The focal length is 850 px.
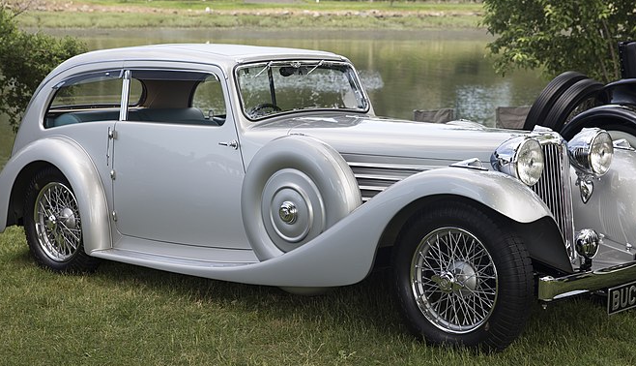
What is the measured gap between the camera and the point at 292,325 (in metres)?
5.13

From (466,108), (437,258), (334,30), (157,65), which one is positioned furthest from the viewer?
(334,30)

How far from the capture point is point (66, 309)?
5.51 metres

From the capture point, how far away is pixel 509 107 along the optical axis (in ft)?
39.6

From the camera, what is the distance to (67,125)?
640 centimetres

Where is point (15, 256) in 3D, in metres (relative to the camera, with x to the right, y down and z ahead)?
(-2.43, 0.59, 6.87)

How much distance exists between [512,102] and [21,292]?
62.3 feet

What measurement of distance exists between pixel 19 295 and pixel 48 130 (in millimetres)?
1399

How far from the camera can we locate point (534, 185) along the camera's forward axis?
473cm

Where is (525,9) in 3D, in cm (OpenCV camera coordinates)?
(370, -310, 1500)

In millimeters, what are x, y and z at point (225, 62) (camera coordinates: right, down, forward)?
(-617, -804, 5667)

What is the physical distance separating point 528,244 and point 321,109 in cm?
205

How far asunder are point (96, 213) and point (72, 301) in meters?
0.68

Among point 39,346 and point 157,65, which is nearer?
point 39,346

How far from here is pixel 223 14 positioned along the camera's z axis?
182ft

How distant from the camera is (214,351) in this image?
4.73 metres

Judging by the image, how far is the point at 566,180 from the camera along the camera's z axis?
4.86 meters

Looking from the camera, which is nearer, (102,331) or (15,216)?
(102,331)

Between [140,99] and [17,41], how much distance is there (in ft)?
27.2

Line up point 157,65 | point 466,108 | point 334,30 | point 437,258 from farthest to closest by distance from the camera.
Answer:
point 334,30, point 466,108, point 157,65, point 437,258

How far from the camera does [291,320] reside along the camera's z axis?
207 inches

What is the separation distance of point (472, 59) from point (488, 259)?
111ft
